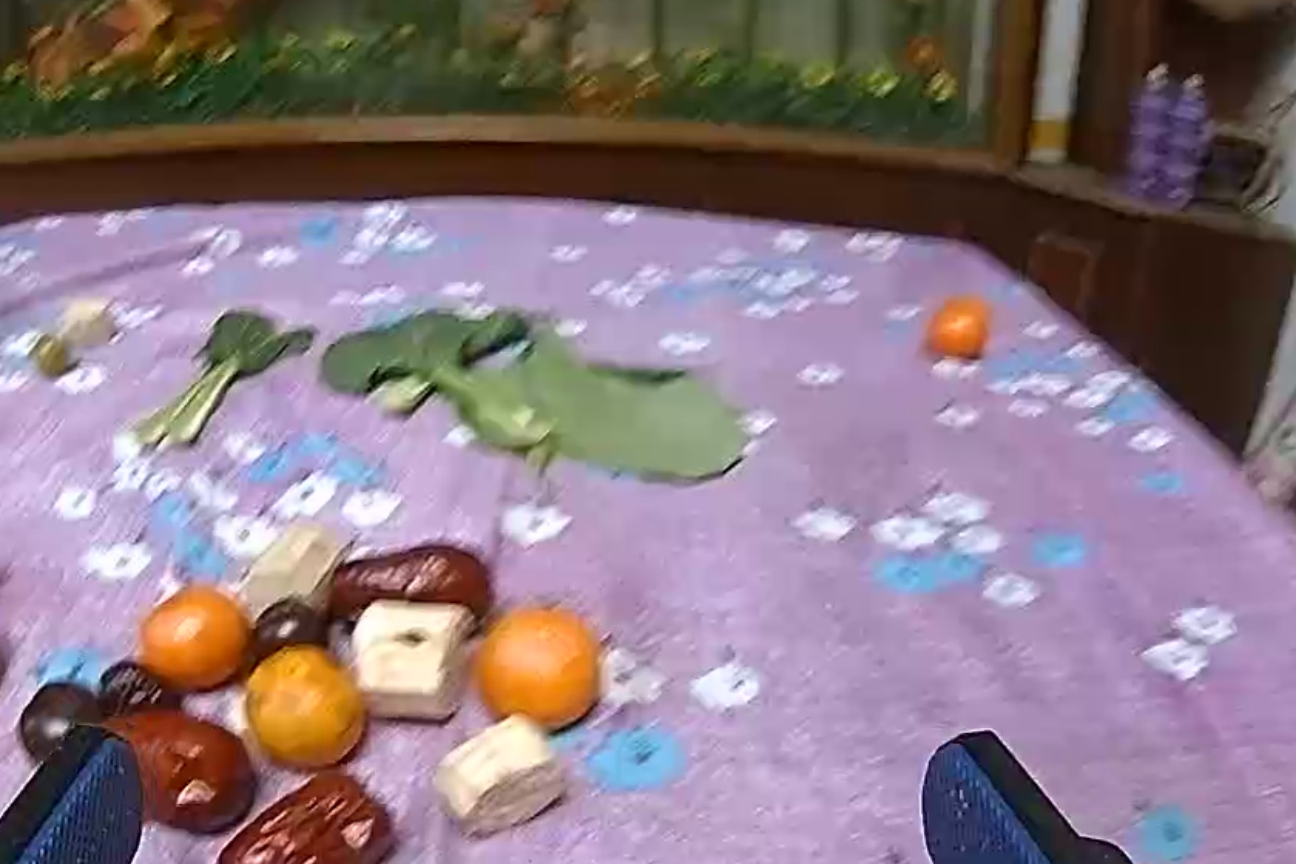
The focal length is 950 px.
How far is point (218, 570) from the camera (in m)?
0.320
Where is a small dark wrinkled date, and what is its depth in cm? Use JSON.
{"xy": [318, 840], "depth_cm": 20.1}
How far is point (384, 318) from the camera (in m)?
0.547
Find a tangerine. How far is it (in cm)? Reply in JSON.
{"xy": [533, 665], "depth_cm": 25.2}
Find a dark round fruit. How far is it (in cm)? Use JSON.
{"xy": [70, 701], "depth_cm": 23.2}
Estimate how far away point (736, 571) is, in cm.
33.3
